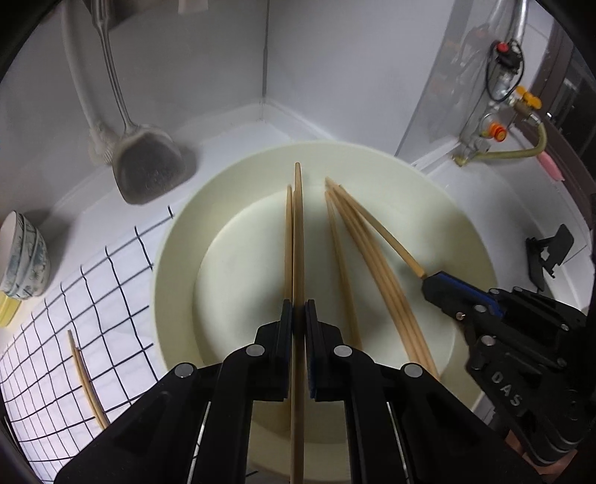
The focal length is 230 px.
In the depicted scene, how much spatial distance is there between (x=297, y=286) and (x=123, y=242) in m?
0.211

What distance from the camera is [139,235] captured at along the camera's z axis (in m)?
0.211

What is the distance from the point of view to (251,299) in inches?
7.39

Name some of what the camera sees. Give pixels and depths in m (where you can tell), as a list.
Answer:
- checked cloth (55, 335)
- metal spatula (148, 168): 0.219 m
- cream round basin (465, 231): 0.189 m

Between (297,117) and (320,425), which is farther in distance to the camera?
(297,117)

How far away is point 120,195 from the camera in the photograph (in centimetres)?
26.2

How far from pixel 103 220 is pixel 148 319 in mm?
179

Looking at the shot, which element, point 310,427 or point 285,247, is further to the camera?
point 285,247

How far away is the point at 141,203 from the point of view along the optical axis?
24.8 centimetres

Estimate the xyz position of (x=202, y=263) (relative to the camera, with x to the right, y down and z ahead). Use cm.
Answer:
(-8.8, 1.3, 19.8)

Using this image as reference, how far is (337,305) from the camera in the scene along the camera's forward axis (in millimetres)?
191

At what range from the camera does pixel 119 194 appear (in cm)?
26.2

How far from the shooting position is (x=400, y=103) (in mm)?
181

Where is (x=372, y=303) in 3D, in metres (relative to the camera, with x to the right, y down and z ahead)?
(0.067, 0.049, 0.195)

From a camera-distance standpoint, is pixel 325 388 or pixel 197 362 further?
pixel 197 362

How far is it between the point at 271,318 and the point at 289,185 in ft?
0.463

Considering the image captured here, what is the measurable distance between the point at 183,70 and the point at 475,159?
1.795ft

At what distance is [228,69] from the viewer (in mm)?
259
